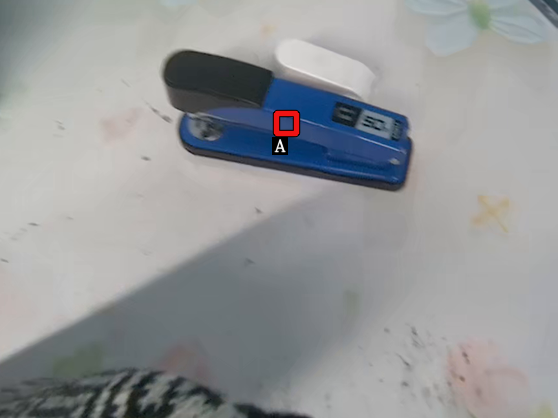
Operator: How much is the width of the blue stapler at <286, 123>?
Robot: About 55 millimeters.
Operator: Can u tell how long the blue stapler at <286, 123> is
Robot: Around 148 millimeters, longest side.
